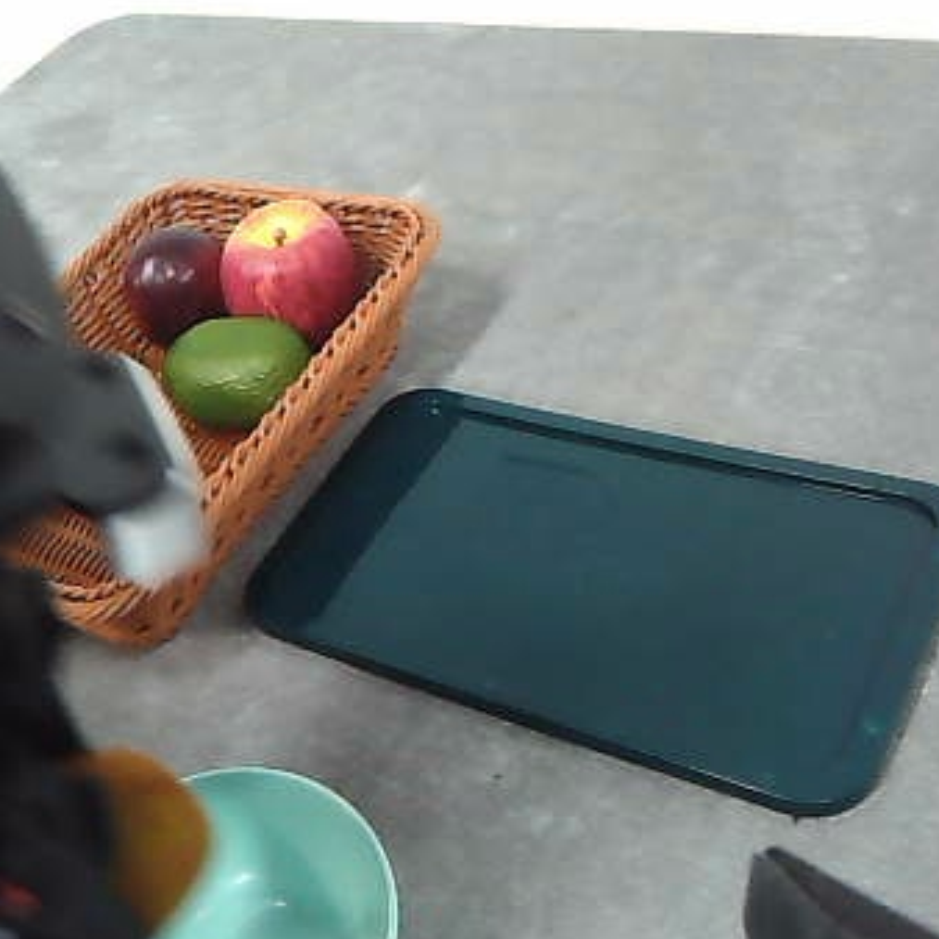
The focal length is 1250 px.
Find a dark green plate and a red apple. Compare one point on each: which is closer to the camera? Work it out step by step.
Dark green plate: at (718, 615), depth ≈ 49.3 cm
Red apple: at (293, 268), depth ≈ 60.7 cm
Compare the depths: 49.3 < 60.7
Answer: dark green plate
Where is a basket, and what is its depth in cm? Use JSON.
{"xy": [248, 468], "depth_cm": 54.0}
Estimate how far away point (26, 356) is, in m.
0.247
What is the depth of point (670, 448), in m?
0.555
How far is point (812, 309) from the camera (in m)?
0.600
